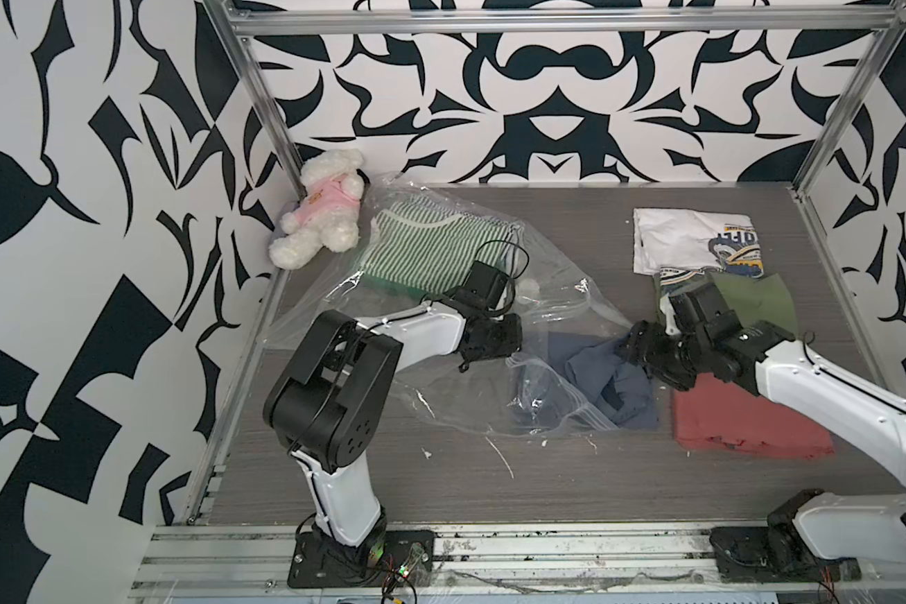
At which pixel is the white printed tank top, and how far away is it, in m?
(663, 238), 1.110 m
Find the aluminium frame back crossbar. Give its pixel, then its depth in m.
(561, 19), 0.976 m
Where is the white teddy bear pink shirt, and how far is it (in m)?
(328, 215), 1.044 m
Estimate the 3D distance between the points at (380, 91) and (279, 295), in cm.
46.2
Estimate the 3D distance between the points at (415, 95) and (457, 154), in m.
0.172
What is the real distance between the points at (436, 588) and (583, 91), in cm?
89.9
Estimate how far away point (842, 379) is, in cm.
53.4
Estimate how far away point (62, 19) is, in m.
0.624
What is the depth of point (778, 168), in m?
1.239
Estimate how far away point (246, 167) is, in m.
1.036
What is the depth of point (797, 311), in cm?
97.1
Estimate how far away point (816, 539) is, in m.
0.623
